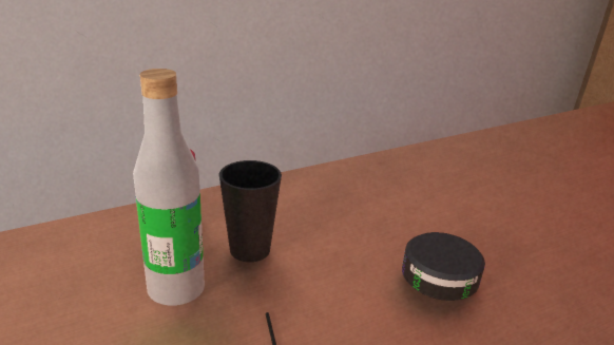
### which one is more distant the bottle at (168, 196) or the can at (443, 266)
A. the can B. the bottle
A. the can

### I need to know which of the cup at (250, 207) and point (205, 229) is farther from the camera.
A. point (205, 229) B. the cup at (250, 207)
A. point (205, 229)

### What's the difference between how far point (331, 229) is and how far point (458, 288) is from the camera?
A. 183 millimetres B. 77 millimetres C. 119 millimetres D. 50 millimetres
C. 119 millimetres

